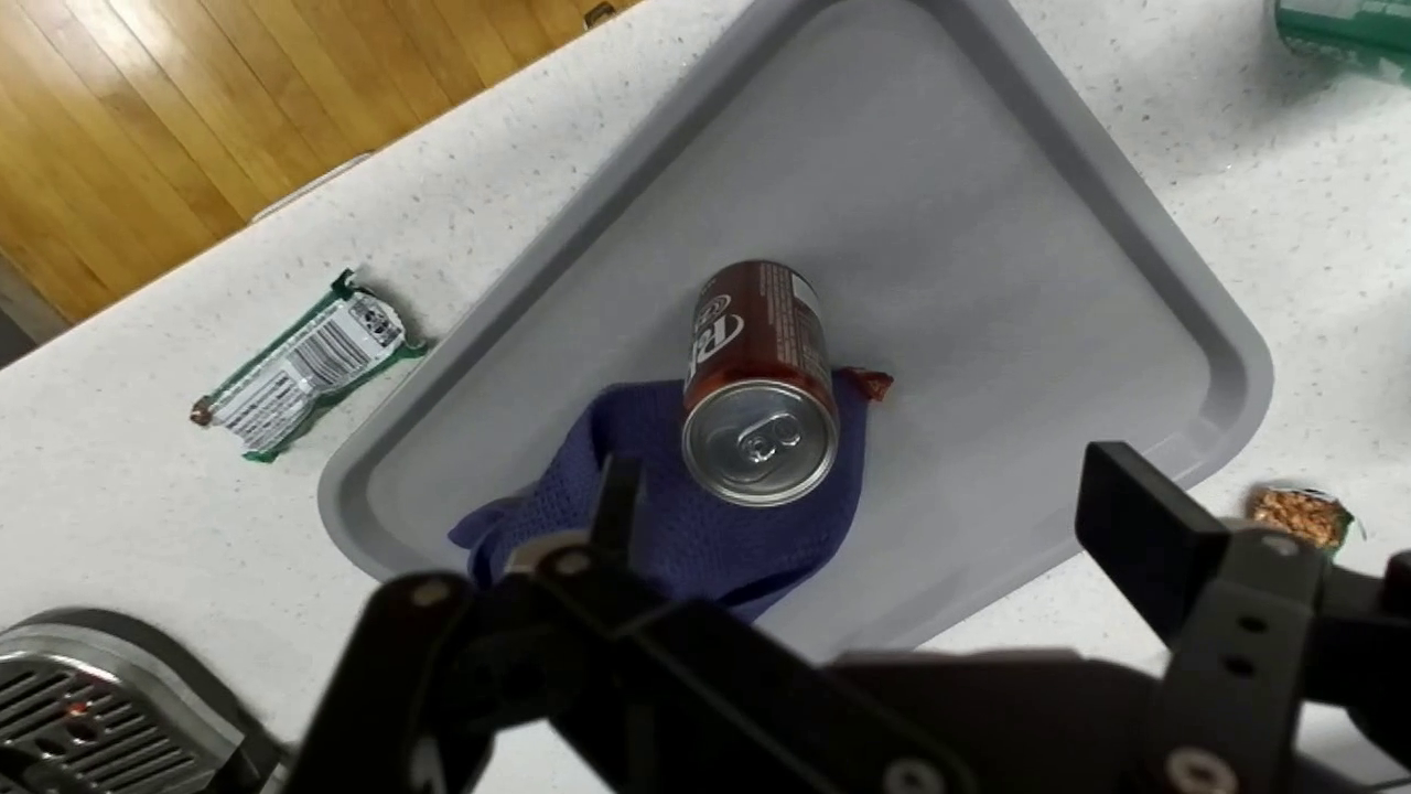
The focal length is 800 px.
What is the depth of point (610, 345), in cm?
38.1
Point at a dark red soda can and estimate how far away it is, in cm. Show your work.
Position in the image: (761, 332)
Edges: (685, 384), (831, 384)
Apparent span = 831 - 685 = 146 px
Actual span ~ 5.2 cm
Distance from the camera = focal length * actual span / apparent span = 800 * 5.2 / 146 = 28.5 cm
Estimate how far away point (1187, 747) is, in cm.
7.1
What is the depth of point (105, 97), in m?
1.188
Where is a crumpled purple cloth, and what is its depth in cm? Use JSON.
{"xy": [761, 551], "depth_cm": 38.4}
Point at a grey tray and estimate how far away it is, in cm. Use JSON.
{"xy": [937, 188], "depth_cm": 33.6}
